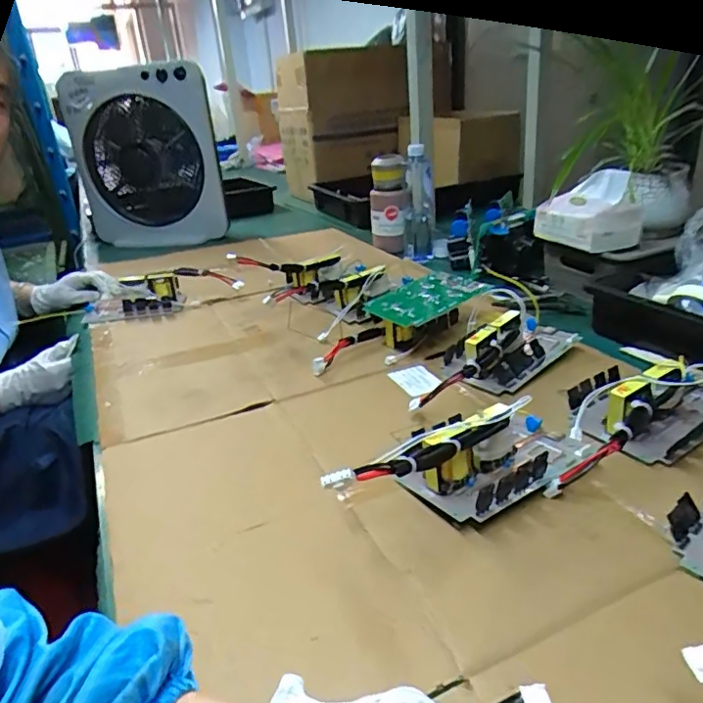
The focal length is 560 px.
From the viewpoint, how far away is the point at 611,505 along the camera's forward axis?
18.93 inches

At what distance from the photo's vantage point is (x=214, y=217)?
1.536 meters

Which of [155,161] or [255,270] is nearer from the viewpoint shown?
[255,270]

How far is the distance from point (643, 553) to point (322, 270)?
0.725m

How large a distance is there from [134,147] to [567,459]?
1407mm

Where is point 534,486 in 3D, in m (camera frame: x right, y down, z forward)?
(0.159, 0.117, 0.487)

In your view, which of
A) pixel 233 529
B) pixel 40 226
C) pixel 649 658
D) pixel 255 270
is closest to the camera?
pixel 649 658

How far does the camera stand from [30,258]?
1.566 meters

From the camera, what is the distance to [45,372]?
0.905 metres

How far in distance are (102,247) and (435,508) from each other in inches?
57.02

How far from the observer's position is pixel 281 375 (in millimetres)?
757

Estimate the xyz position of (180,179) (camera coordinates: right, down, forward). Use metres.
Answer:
(-0.471, -0.474, 1.541)

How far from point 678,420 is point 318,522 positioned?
379 millimetres

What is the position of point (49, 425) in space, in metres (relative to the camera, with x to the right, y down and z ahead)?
(-0.484, 0.118, 0.895)

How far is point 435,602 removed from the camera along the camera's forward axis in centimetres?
40.2

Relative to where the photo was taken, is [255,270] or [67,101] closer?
[255,270]

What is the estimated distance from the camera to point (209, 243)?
153.7 centimetres

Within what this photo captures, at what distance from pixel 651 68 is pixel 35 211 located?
5.498 ft

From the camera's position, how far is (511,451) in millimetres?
522

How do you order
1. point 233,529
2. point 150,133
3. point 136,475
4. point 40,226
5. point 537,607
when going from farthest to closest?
1. point 40,226
2. point 150,133
3. point 136,475
4. point 233,529
5. point 537,607

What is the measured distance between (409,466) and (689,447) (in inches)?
11.83

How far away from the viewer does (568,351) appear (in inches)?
29.07

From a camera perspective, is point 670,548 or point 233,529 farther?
point 233,529
